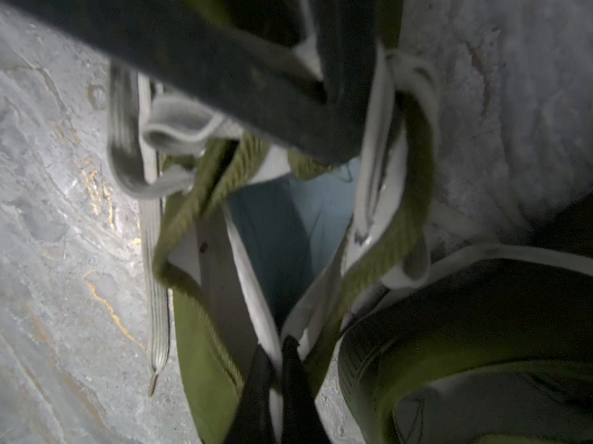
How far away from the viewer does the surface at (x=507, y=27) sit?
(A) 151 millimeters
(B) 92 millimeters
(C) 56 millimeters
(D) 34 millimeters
A
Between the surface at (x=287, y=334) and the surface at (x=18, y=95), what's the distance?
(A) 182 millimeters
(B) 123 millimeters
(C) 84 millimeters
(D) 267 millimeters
A
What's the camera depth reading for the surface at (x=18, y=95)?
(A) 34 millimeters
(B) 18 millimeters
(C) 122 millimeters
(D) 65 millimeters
C
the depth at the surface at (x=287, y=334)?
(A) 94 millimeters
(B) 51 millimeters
A
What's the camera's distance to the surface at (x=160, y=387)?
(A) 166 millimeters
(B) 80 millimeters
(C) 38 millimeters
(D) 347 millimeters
A
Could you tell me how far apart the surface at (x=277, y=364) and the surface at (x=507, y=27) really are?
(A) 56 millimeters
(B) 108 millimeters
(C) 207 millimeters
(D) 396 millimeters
C
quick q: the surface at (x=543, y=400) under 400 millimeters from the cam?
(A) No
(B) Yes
B
